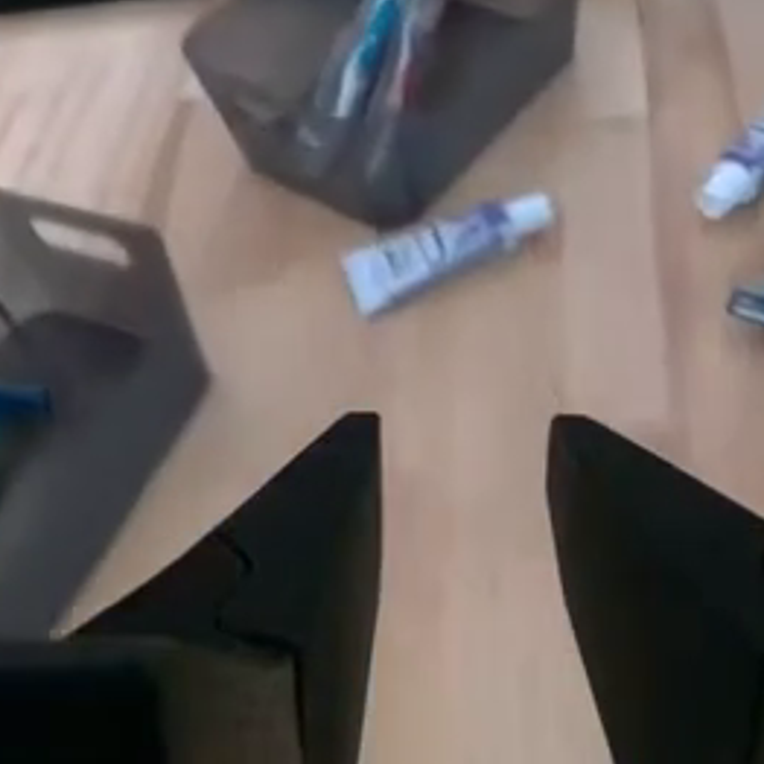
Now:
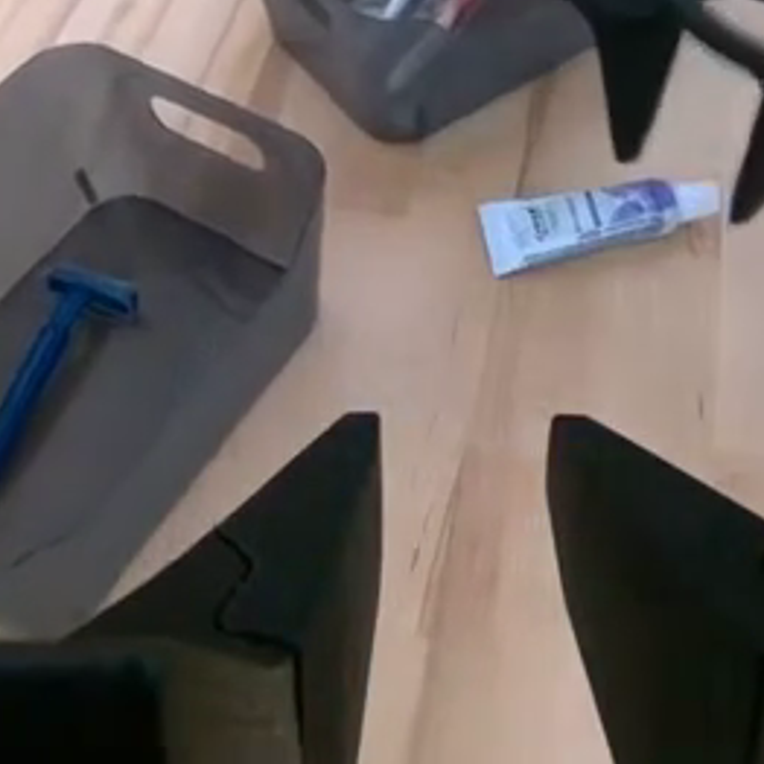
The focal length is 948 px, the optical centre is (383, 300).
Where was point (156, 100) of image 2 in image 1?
[35, 223]
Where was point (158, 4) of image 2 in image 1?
[61, 145]
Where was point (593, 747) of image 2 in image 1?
[477, 714]
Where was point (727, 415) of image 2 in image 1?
[579, 396]
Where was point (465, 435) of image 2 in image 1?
hidden
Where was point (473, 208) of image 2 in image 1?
[338, 262]
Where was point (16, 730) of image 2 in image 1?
on the gripper
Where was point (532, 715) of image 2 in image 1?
[420, 696]
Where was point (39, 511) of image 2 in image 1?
out of view
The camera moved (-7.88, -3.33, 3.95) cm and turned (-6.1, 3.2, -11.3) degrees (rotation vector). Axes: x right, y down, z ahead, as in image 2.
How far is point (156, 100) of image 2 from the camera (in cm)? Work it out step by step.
Match in image 1: (35, 223)
Lens distortion: small
Without the rotation = (35, 223) rotated by (6.1, -3.2, 11.3) degrees = (0, 43)
Disparity in x = 0 − 156 = -156 px
Pixels from centre = 0 − 383 = -383 px
Depth = (focal length × move right − pixels from centre × move ahead) ÷ disparity = (948 × (-7.88) − (-383) × 3.95) ÷ (-156) = (-7470.24 − (-1512.85)) ÷ (-156) = -5957.39 ÷ (-156) = 38.2 cm
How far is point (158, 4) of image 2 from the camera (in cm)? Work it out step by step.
Match in image 1: (61, 145)
Lens distortion: small
Without the rotation = (61, 145) rotated by (6.1, -3.2, 11.3) degrees = (40, -34)
Disparity in x = 40 − 158 = -118 px
Pixels from centre = 40 − 383 = -343 px
Depth = (focal length × move right − pixels from centre × move ahead) ÷ disparity = (948 × (-7.88) − (-343) × 3.95) ÷ (-118) = (-7470.24 − (-1354.85)) ÷ (-118) = -6115.39 ÷ (-118) = 51.8 cm
